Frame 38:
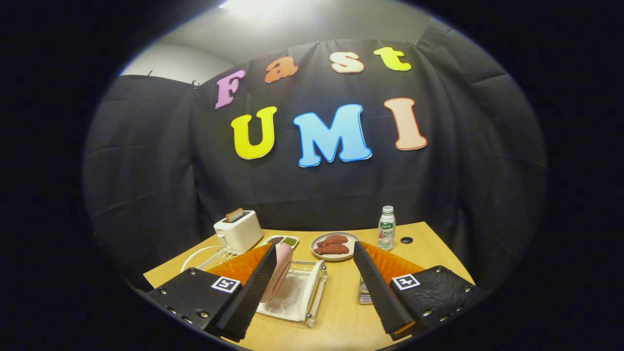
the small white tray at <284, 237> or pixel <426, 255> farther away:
the small white tray at <284, 237>
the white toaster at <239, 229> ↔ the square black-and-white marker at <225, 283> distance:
23.6 in
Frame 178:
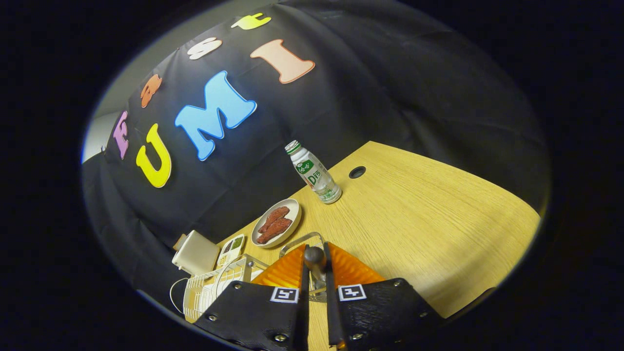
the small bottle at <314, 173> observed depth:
14.8 in
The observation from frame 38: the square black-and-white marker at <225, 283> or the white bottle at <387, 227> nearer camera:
the square black-and-white marker
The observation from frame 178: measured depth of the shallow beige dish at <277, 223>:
17.6 in
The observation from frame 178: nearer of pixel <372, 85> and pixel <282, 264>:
pixel <282, 264>
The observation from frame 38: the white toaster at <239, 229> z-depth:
22.5 in
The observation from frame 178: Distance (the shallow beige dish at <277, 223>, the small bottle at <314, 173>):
8.3 in
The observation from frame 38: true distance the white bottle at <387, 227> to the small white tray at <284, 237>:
17.9 in
